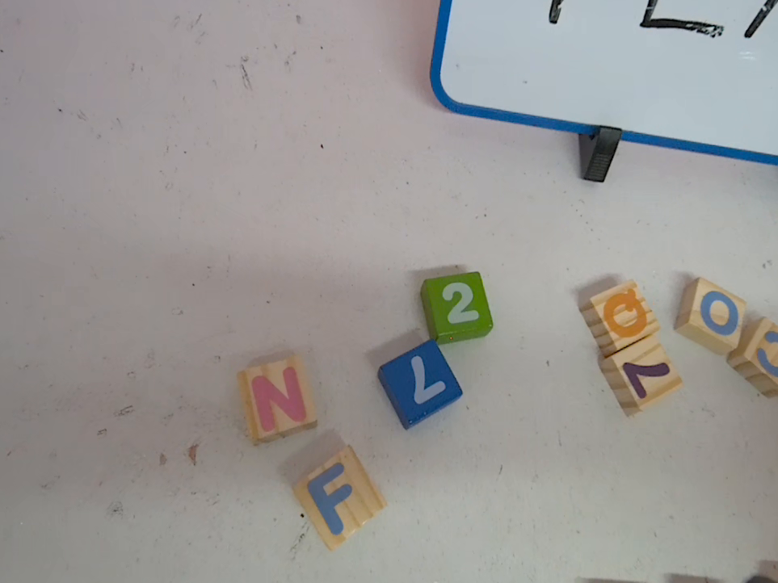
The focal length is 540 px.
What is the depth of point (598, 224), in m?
0.318
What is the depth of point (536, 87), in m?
0.299
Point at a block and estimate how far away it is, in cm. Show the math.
Pixel: (456, 306)
Endpoints: (450, 275), (462, 339)
Size in pixels = √((462 - 450)² + (339 - 275)²) = 65 px
True size ≈ 3.1 cm
Distance = focal length × true size / size in pixels = 540 × 3.1 / 65 = 25.8 cm
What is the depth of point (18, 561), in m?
0.212
